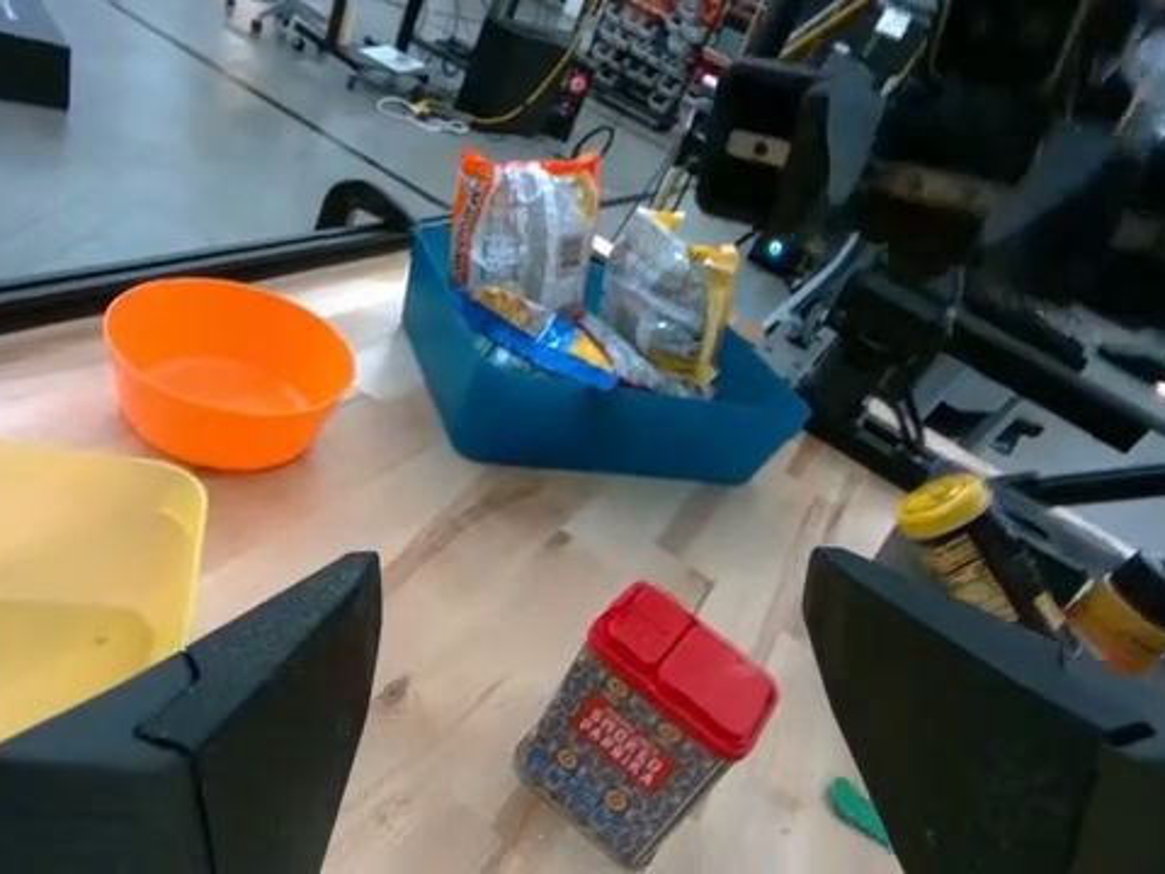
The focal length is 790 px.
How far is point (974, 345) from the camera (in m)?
1.050
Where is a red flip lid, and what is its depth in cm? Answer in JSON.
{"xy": [683, 666], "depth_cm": 26.9}
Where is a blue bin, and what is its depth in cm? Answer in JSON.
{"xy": [527, 421], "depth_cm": 45.2}
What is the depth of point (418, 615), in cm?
35.2
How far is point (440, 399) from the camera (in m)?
0.484
